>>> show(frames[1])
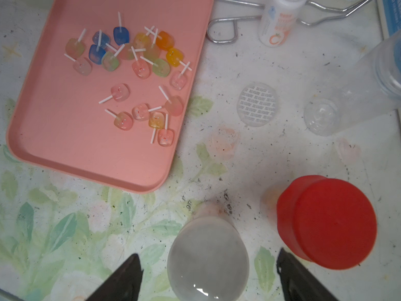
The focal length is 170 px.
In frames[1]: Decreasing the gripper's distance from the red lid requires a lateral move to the right.
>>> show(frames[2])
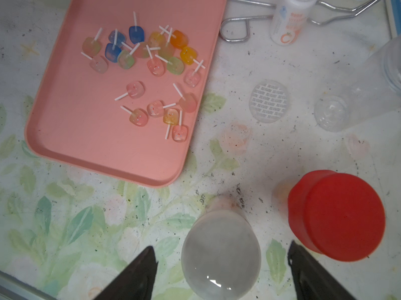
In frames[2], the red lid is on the right.
